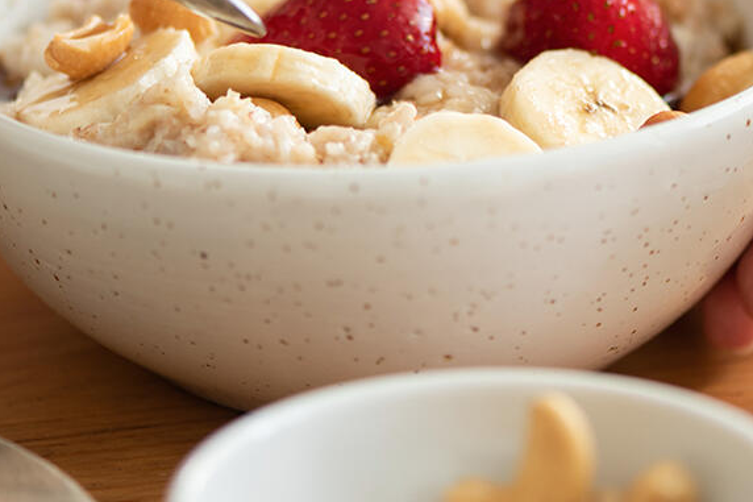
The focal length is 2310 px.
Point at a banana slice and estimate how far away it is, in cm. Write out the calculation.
Position in the image: (109, 86)
Opposite edges: (25, 123), (195, 45)
Size in the image = √((195 - 25)² + (123 - 45)²) = 187 px
True size ≈ 3.0 cm
Distance from the camera = focal length × true size / size in the image = 2310 × 3.0 / 187 = 37.1 cm
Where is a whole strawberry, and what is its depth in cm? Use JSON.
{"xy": [361, 21], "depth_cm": 38.0}
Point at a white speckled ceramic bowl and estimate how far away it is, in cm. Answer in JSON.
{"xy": [375, 227], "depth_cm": 33.0}
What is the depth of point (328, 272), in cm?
33.4
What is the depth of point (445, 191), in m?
0.329
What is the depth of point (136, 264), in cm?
34.1
